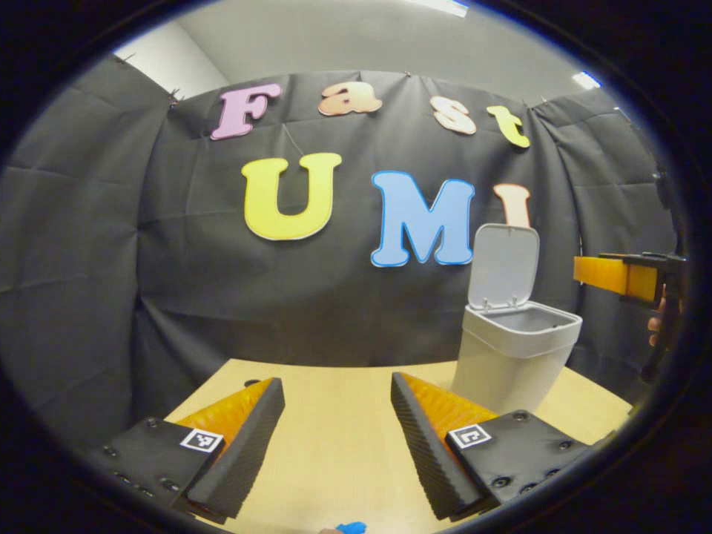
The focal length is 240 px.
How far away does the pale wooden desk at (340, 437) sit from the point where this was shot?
Depth: 39.9 centimetres.

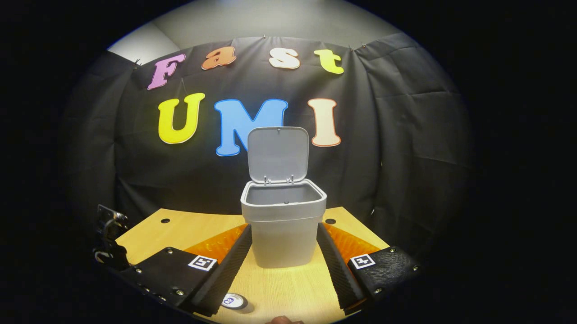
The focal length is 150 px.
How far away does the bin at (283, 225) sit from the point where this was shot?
Depth: 28.6 centimetres.

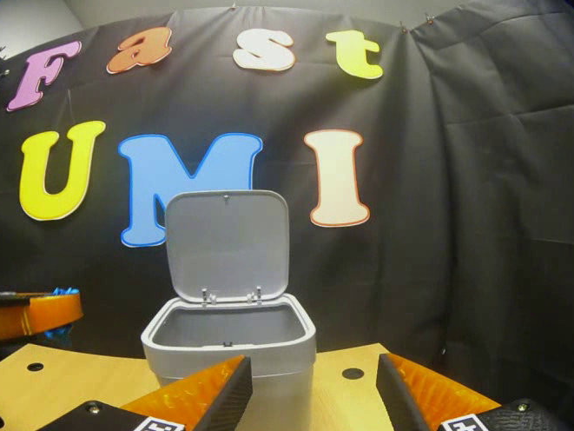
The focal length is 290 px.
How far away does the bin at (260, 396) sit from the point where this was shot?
Depth: 24.1 centimetres.

